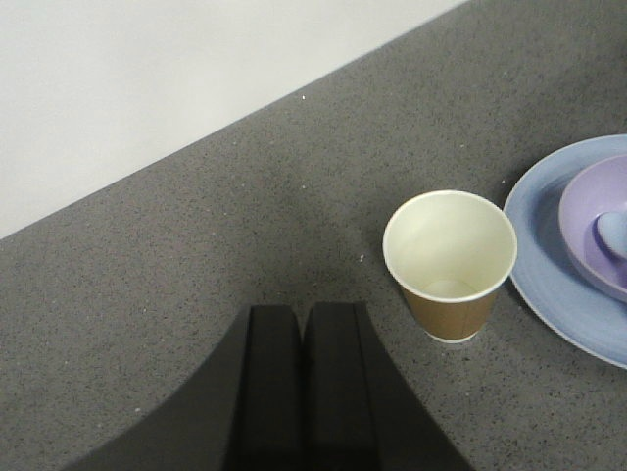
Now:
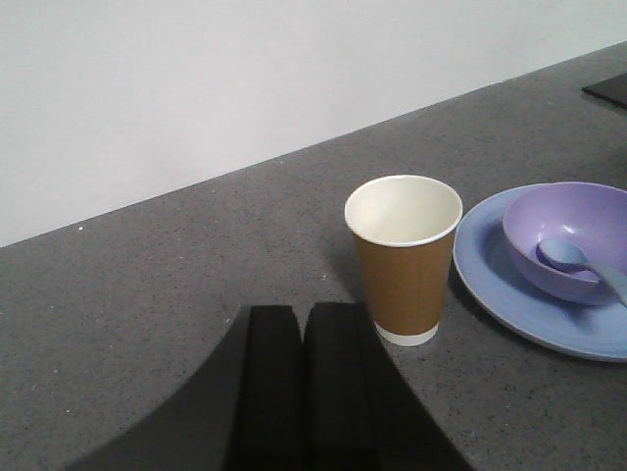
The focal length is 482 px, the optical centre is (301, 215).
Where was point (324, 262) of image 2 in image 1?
[361, 238]
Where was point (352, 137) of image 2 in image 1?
[381, 56]
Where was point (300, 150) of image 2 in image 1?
[323, 78]
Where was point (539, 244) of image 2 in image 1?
[597, 220]
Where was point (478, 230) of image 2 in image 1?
[530, 197]
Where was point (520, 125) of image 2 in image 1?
[583, 27]
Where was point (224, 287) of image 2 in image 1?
[262, 271]
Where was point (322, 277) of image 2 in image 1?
[360, 257]
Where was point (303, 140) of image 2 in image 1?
[325, 66]
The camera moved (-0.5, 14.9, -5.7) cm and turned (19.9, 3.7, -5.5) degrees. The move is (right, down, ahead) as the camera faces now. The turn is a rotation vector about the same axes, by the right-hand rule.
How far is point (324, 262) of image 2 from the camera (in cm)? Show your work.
Match in image 1: (361, 238)
Lens distortion: small
With the camera's turn undone = (361, 238) rotated by (-19.9, -3.7, 5.5) degrees = (322, 420)
Shift in y = 420 - 262 = 158 px
Pixels from centre = 420 - 215 = 205 px
Depth = (focal length * move down - pixels from centre * move ahead) / shift = (482 * 14.9 - 205 * (-5.7)) / 158 = (7181.8 - (-1168.5)) / 158 = 8350.3 / 158 = 52.8 cm
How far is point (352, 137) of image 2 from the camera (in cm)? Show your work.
Match in image 1: (381, 56)
Lens distortion: small
With the camera's turn undone = (381, 56) rotated by (-19.9, -3.7, 5.5) degrees = (352, 236)
Shift in y = 236 - 137 = 99 px
Pixels from centre = 236 - 215 = 21 px
Depth = (focal length * move down - pixels from centre * move ahead) / shift = (482 * 14.9 - 21 * (-5.7)) / 99 = (7181.8 - (-119.7)) / 99 = 7301.5 / 99 = 73.8 cm
